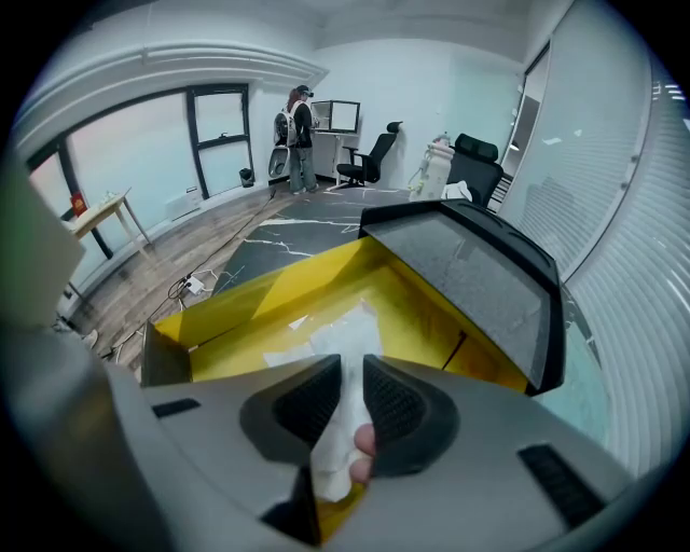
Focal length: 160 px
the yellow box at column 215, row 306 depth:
0.1 meters.
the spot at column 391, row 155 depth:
2.1 meters.
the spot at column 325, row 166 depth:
2.7 meters.
